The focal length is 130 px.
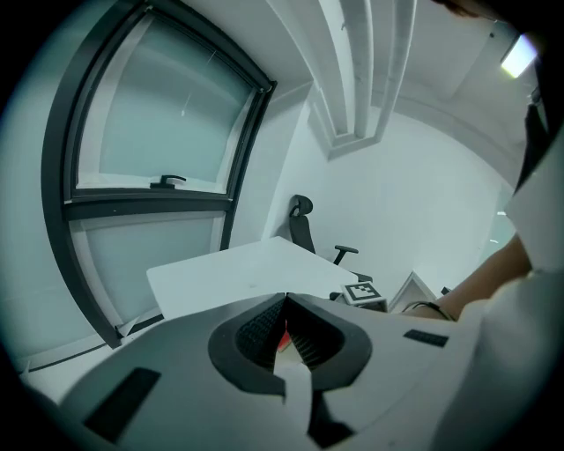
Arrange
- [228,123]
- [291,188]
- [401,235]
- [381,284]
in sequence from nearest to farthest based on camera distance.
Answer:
[228,123], [291,188], [401,235], [381,284]

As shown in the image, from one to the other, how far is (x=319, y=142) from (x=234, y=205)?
3.107ft

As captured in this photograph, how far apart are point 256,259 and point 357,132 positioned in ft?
5.535

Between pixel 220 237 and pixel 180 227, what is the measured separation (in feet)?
1.053

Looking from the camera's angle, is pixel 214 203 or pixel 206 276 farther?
pixel 214 203

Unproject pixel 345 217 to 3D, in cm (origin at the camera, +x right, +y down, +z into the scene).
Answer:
(71.4, -10.9, 146.1)

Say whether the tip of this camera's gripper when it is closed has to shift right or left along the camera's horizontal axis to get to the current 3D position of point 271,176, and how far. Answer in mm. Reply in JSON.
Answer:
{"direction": "left", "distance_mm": 74}

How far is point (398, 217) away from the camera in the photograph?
119.1 cm

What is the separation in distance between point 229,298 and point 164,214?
0.569 m

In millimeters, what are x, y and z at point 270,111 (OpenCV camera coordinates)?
(-79, -732, 688)

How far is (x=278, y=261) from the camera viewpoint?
64.1 cm

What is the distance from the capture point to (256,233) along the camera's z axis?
2.666 feet

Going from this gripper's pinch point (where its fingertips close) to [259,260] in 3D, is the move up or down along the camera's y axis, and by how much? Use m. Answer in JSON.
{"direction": "down", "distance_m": 0.102}

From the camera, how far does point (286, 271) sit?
57.6 centimetres

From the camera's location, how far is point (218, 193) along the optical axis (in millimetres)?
781

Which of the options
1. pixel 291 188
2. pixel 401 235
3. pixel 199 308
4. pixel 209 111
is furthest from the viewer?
pixel 401 235

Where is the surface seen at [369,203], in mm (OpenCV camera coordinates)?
(964, -263, 1326)

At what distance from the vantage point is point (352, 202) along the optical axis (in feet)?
4.631

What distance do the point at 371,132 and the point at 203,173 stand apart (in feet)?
5.888

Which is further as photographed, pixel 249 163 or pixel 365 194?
pixel 365 194

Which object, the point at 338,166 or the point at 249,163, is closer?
the point at 249,163

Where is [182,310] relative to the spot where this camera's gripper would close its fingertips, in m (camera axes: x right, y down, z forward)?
(-0.258, 0.156, 0.141)

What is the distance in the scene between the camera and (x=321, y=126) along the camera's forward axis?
0.994m

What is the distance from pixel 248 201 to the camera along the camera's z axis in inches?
32.35

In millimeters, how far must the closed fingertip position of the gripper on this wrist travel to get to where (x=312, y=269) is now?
586

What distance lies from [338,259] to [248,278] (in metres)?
1.121

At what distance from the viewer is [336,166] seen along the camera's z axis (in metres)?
1.453
